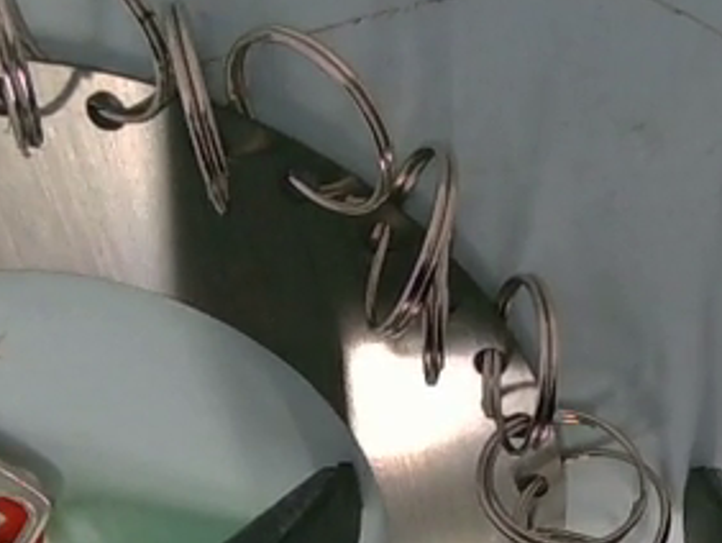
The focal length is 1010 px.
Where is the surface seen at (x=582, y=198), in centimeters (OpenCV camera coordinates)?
(2.7, -0.9, 12.3)

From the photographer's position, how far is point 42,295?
0.141m

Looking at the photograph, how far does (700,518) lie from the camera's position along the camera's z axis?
12.8 cm

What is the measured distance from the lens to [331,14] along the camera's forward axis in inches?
4.56

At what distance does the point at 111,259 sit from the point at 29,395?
0.028m

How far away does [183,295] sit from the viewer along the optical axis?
138 millimetres

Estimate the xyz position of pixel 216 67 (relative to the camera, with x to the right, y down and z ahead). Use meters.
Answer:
(-0.016, -0.023, 0.121)

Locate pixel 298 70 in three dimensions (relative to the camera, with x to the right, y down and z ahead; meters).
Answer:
(-0.007, -0.023, 0.120)

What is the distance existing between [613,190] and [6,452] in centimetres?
9.7

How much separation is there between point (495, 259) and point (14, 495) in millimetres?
81

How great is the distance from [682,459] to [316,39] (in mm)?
78

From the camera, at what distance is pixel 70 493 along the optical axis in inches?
6.26

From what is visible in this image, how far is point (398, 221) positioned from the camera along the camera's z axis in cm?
12.7

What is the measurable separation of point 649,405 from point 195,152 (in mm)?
69

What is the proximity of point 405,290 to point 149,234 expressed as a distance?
3.3cm

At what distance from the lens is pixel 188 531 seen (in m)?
0.161

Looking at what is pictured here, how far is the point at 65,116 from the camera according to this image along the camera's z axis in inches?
4.98

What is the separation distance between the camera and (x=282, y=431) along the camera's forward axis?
14.8 cm
